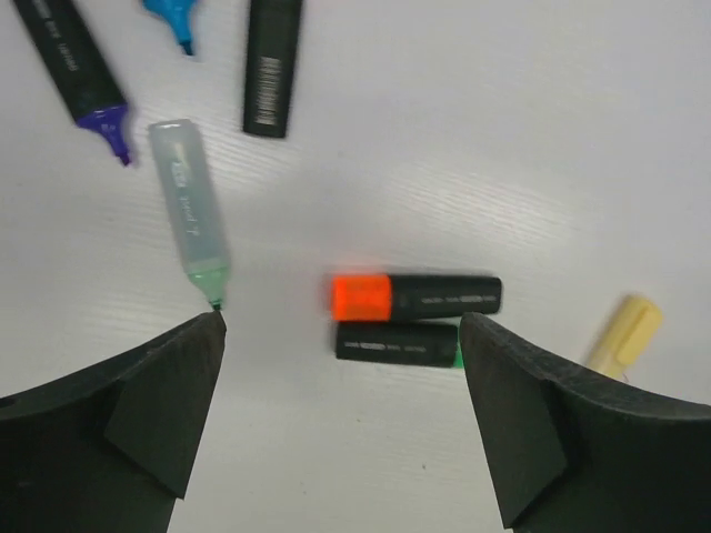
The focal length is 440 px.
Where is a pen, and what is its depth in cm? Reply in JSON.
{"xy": [92, 97], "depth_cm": 20.6}
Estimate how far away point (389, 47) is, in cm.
23.9
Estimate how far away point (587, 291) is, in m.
0.288
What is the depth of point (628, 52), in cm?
26.2
